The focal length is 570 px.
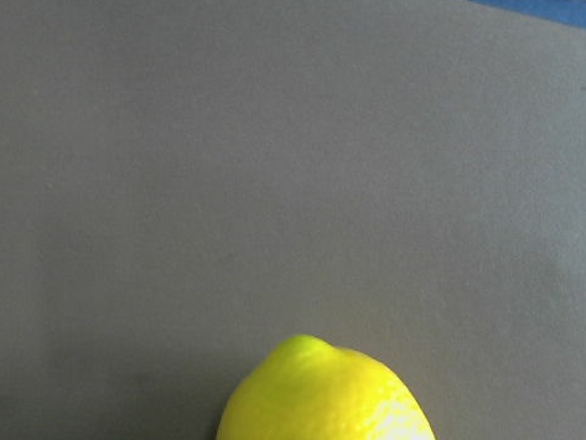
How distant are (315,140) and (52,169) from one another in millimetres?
88

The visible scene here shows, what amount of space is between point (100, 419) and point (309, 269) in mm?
86

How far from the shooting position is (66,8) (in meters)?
0.187

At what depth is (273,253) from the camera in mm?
196

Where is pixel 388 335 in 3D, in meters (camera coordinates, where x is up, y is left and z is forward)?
(-0.040, -0.033, 0.200)

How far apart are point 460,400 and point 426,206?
0.069 metres

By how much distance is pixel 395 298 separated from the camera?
20.0cm

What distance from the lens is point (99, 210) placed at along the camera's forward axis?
0.624ft

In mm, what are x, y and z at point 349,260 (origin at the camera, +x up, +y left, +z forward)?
(-14, -20, 198)

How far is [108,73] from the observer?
0.620 feet

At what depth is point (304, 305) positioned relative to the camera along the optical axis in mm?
197

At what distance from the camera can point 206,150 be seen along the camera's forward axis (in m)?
0.193

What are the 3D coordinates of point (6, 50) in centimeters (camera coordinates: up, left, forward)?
(5.6, 9.4, 18.6)

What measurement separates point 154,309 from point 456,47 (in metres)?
0.137

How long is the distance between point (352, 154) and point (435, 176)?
0.030 m

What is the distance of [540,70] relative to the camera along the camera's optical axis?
202 millimetres

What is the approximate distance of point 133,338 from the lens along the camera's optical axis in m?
0.192

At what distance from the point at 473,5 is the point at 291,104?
0.073m
